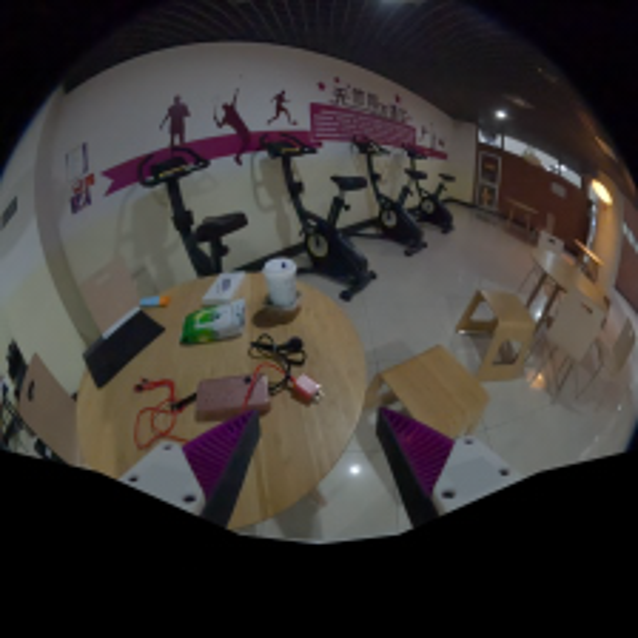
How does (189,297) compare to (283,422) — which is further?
(189,297)

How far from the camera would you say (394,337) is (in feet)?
5.884

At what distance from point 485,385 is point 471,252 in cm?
253.2

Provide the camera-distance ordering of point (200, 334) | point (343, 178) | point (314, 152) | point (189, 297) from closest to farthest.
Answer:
point (200, 334) < point (189, 297) < point (343, 178) < point (314, 152)

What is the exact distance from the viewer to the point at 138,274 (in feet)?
5.669

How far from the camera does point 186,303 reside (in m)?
0.797

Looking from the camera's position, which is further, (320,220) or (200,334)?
(320,220)

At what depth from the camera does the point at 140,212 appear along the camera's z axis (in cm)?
148.5

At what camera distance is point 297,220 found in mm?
2694

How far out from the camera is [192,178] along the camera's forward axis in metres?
1.661

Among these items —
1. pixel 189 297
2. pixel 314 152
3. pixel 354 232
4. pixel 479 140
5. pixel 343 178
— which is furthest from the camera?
pixel 479 140

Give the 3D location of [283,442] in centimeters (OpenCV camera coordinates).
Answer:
(-6.7, 23.4, 42.3)

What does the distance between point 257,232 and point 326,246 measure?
0.772 metres

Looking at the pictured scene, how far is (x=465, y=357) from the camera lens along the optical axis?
1.559 m

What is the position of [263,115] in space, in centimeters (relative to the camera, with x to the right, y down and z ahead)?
(-53.1, -193.1, 172.2)

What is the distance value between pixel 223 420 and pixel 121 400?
1.055 ft

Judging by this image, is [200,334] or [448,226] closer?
[200,334]

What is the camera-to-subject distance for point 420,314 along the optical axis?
78.39 inches

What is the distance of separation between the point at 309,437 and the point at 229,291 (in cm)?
55.0

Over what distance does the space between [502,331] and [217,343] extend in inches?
56.47

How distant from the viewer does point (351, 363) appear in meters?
0.574

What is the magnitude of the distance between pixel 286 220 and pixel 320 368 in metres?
2.378

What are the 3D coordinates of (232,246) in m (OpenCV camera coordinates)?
(-0.863, -0.711, 2.299)
